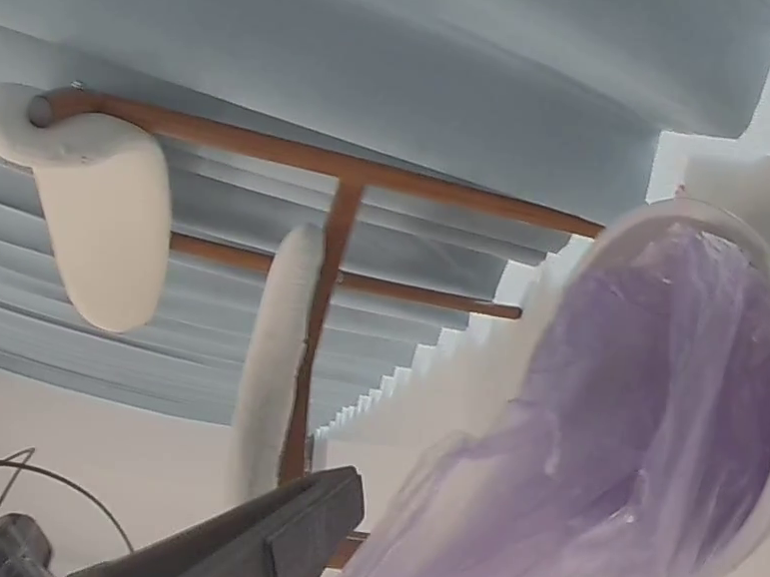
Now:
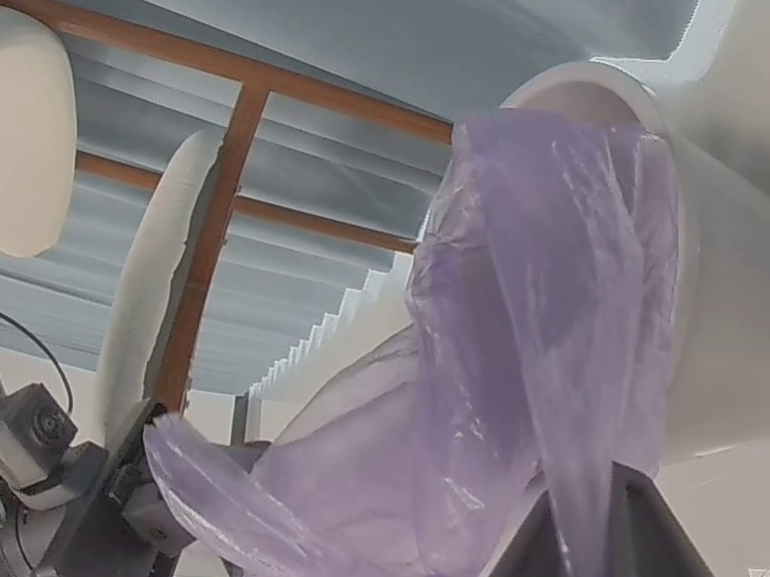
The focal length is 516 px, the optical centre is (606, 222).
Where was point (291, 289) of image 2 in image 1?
[367, 347]
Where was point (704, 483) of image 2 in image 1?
out of view
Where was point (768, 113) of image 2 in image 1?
out of view
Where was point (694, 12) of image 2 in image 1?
[762, 90]
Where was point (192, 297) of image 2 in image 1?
[300, 379]
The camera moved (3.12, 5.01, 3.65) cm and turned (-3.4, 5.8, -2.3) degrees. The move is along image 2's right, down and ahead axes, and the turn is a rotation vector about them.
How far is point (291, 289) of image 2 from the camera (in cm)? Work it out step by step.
In image 1: (367, 347)
Lens distortion: too large to triangulate
Depth by eye ≈ 112.5 cm
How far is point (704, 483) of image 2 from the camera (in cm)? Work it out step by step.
In image 1: out of view, so can't triangulate
Depth by eye ≈ 39.9 cm
